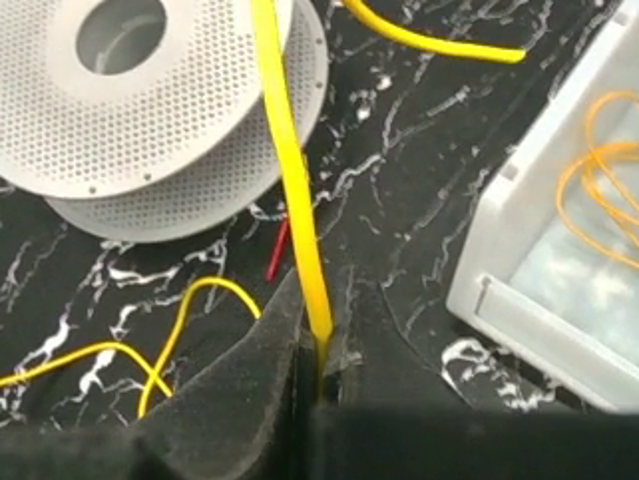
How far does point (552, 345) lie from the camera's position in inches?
14.62

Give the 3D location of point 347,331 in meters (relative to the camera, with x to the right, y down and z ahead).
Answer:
(0.004, 0.011, 0.109)

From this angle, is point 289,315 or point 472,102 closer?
point 289,315

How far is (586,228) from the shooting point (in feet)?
1.38

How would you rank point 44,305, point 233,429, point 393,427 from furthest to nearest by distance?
point 44,305, point 233,429, point 393,427

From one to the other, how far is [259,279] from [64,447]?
435mm

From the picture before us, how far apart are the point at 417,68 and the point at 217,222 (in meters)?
0.14

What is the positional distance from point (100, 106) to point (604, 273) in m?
0.27

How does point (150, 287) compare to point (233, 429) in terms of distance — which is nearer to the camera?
point (233, 429)

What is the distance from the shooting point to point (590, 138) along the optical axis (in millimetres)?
399

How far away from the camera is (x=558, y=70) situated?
18.08 inches

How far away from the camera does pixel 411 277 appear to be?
0.44 m

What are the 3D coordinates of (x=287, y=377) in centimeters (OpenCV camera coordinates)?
(-0.3, 1.5, 9.4)

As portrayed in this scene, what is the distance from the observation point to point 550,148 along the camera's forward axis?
0.37 m

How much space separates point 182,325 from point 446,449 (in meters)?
0.45

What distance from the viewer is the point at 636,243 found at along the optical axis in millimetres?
405

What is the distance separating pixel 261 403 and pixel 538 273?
0.35m

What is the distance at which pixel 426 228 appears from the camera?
450 millimetres

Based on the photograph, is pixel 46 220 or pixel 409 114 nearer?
pixel 409 114

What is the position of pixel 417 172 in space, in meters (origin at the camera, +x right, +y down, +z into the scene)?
(0.053, -0.037, 0.463)

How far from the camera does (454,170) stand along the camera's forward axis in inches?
17.99

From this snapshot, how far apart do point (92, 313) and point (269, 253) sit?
106 millimetres

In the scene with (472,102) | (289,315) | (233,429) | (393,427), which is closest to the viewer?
(393,427)
